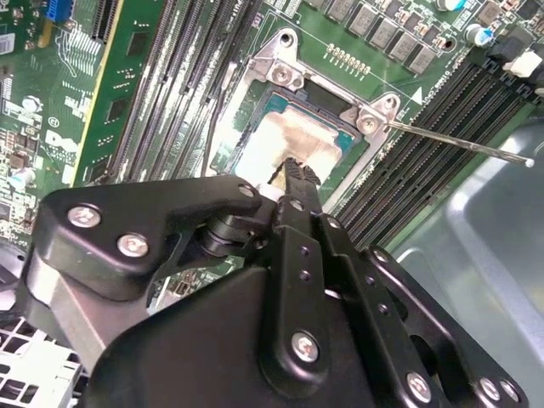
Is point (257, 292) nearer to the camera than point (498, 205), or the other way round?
Looking at point (498, 205) and point (257, 292), what sits nearer the lens is point (257, 292).

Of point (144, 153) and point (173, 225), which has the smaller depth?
For point (144, 153) versus point (173, 225), closer to the camera is point (173, 225).

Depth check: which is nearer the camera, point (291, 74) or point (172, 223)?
In the depth comparison of point (291, 74) and point (172, 223), the closer one is point (172, 223).

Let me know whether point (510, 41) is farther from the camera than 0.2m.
no

